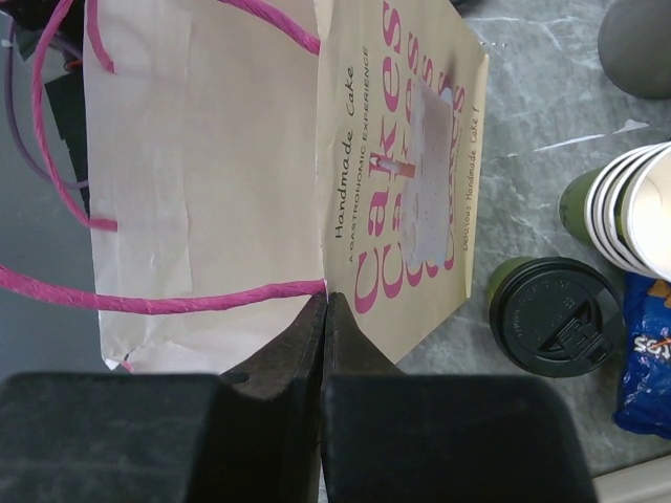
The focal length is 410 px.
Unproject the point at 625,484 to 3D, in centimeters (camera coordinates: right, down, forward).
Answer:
(27.0, 22.5, 39.1)

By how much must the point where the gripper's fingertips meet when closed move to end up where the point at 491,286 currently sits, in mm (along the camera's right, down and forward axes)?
(143, 16, 234)

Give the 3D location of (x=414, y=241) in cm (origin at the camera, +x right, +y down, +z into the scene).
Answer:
(3.6, -0.4, 20.9)

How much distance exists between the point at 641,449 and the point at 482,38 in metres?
0.430

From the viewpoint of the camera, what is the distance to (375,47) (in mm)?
148

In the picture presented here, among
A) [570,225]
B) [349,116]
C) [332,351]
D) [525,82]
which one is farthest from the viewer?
[525,82]

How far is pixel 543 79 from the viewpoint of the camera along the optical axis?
379mm

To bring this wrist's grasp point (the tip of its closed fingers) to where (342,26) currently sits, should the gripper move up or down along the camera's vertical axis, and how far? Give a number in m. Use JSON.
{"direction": "up", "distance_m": 0.089}

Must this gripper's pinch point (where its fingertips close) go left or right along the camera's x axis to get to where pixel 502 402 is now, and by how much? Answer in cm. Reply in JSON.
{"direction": "right", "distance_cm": 1.8}

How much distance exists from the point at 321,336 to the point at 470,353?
359mm

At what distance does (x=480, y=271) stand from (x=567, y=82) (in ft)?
0.632

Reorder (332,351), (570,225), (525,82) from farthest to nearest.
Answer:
(525,82)
(570,225)
(332,351)

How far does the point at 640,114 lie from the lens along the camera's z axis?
1.210 ft

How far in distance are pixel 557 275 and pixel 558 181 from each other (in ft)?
0.459

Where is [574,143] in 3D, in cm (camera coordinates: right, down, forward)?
(21.5, -9.9, 38.1)

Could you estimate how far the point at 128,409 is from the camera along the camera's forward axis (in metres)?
0.032

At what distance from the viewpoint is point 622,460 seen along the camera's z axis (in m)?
0.410

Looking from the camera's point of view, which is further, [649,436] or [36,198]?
[36,198]

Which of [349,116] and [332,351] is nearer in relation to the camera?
[332,351]

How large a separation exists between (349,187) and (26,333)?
0.562 m

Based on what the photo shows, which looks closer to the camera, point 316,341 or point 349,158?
point 316,341

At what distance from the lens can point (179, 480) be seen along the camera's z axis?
29 mm

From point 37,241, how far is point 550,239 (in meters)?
0.580

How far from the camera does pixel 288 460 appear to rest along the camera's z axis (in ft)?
0.200

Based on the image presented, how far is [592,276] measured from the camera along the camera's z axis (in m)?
0.286

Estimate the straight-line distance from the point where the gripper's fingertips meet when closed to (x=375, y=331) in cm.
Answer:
3.9

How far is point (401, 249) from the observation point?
0.194 meters
